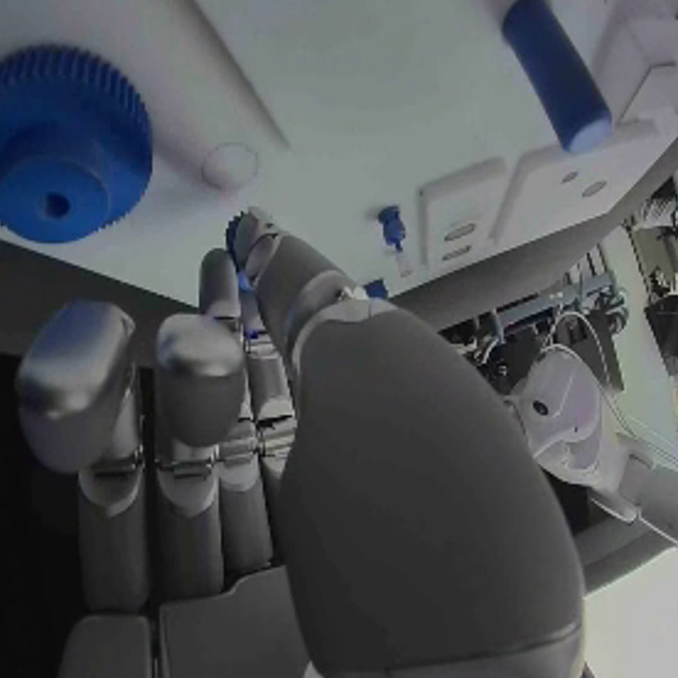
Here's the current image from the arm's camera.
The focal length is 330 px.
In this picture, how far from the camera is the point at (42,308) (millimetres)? 143 mm
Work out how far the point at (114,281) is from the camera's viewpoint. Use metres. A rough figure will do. 0.15 m
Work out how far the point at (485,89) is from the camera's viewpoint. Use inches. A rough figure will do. 4 in
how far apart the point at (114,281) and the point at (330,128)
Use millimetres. 134 mm
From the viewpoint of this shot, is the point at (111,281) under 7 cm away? nope
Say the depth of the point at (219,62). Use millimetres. 79 mm
